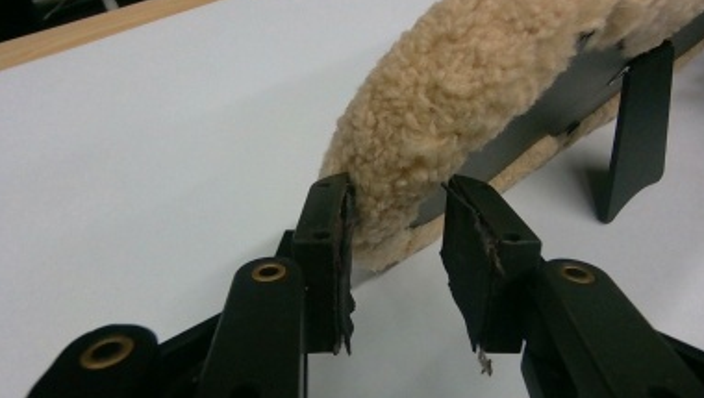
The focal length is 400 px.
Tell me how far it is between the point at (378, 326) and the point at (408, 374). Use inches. around 0.8 inches
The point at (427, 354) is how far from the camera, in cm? around 15.0 centimeters
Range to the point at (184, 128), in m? around 0.237 meters
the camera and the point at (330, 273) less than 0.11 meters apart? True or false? true
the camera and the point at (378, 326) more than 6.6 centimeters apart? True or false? true
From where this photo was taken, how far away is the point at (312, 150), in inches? around 8.8 inches
